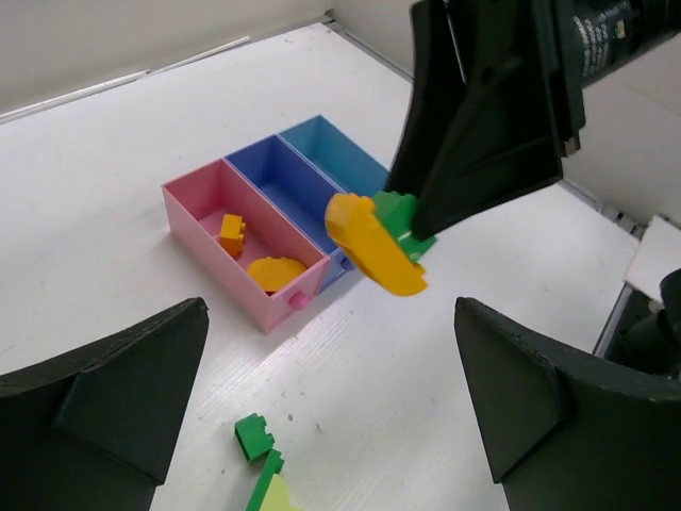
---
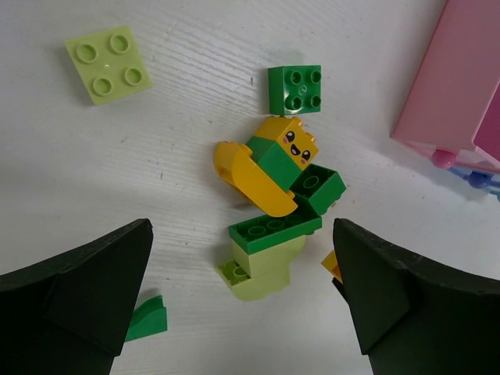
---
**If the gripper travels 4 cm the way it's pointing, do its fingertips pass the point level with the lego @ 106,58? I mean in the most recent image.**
no

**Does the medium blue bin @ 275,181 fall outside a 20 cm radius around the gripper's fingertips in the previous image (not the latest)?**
yes

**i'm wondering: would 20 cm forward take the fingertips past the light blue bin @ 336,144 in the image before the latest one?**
no

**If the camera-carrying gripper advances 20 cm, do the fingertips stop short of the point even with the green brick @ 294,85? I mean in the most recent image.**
no

